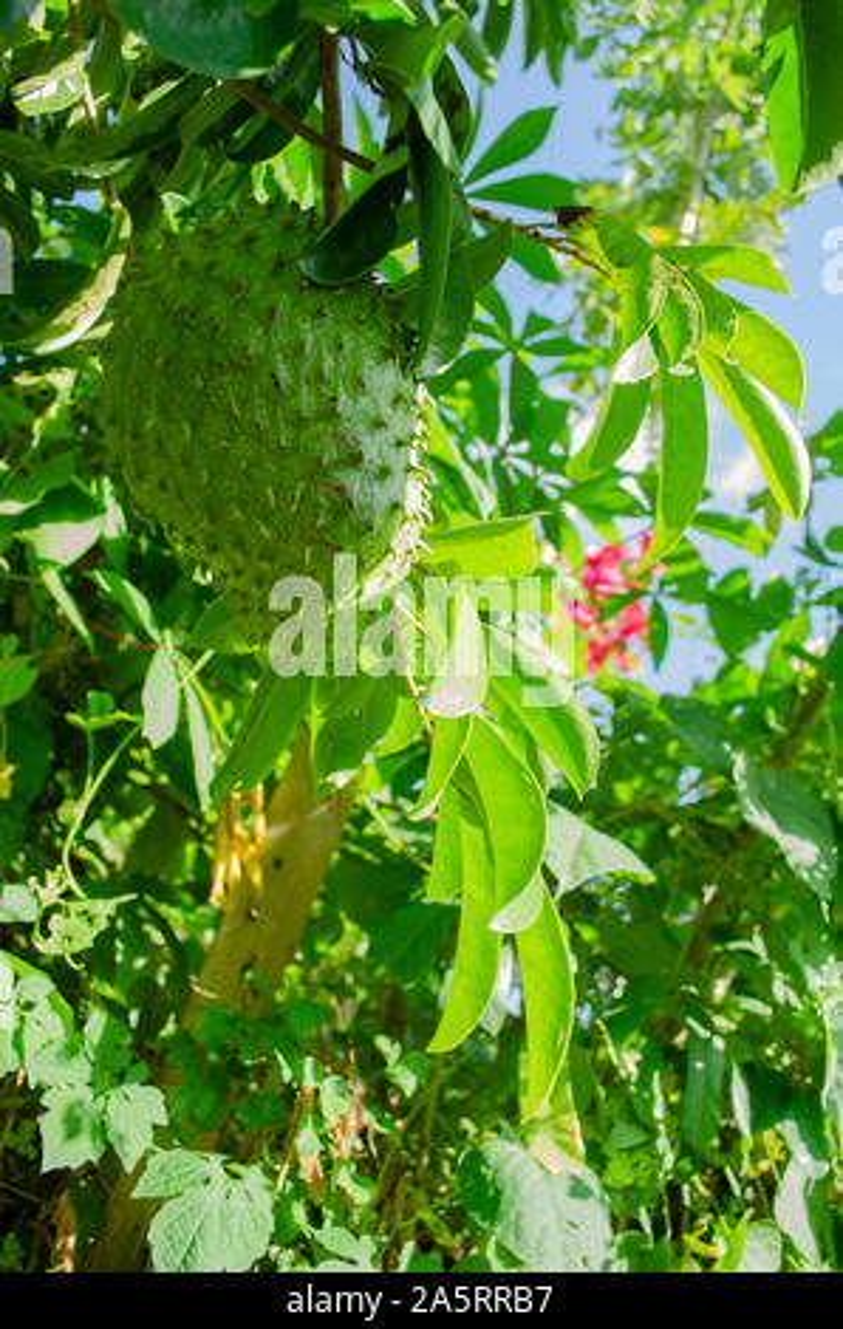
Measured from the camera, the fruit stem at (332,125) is 33 in away.
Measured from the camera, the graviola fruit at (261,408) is 32 in away.
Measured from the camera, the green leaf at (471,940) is 36 in away.
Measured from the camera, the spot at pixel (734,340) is 34 in away.
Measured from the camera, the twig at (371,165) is 33 in away.
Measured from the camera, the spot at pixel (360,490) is 32 in away.
